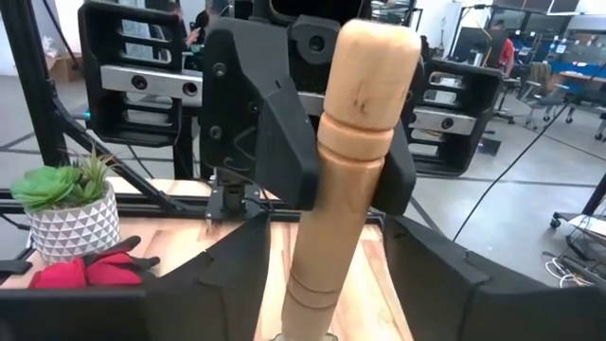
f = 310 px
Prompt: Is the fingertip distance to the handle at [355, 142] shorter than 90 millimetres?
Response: yes

